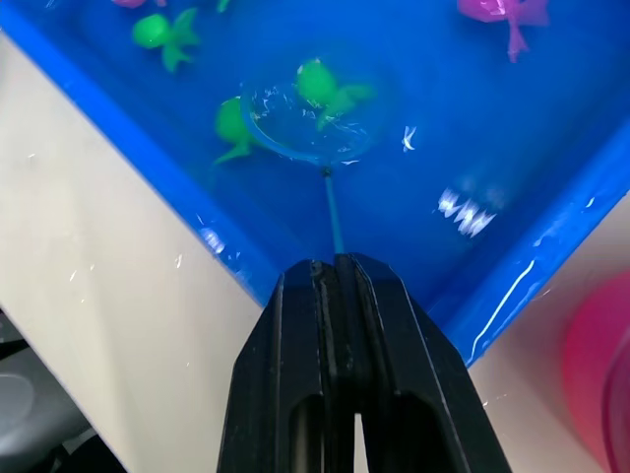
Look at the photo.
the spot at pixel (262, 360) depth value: 6.1cm
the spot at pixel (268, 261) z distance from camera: 10.9cm
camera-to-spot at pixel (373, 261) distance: 8.1cm
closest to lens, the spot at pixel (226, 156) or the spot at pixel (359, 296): the spot at pixel (359, 296)
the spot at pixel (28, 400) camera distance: 32.7cm
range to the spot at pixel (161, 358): 19.8cm
